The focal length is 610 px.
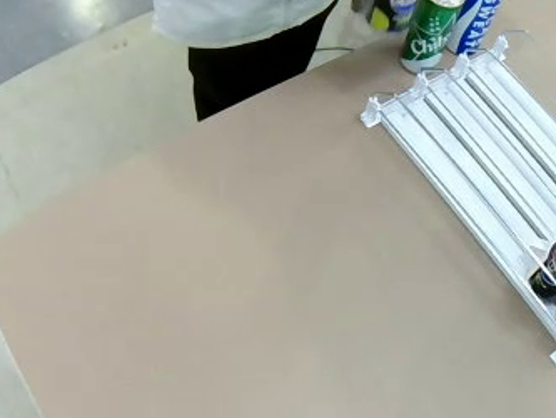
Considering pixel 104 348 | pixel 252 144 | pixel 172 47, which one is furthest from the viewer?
pixel 172 47

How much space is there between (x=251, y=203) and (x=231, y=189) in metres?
0.028

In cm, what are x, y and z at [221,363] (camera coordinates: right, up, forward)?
(-5.9, -15.4, 59.6)

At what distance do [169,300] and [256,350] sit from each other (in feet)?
0.345

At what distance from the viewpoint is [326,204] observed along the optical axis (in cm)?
67.8

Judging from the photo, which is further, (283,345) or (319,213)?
(319,213)

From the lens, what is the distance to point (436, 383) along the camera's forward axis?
0.593m

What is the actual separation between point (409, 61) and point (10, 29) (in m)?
1.691

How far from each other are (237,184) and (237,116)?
94mm

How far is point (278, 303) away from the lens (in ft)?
2.051

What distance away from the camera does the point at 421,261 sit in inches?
25.72

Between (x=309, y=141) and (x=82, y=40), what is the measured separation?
146.9cm

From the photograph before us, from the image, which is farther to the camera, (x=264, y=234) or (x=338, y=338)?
(x=264, y=234)

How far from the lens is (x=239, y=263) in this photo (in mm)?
643

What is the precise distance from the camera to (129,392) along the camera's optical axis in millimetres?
579

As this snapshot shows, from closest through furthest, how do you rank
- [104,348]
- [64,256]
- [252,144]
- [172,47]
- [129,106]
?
[104,348] < [64,256] < [252,144] < [129,106] < [172,47]

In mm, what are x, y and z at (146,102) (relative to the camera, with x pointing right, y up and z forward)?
(-404, 324, 1802)

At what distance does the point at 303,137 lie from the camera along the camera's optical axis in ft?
2.351

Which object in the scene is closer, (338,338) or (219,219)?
(338,338)

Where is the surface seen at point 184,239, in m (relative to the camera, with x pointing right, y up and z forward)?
(-0.102, -0.032, 0.652)

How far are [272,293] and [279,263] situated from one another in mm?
35

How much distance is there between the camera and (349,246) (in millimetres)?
658

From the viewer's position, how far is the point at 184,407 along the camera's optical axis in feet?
1.888
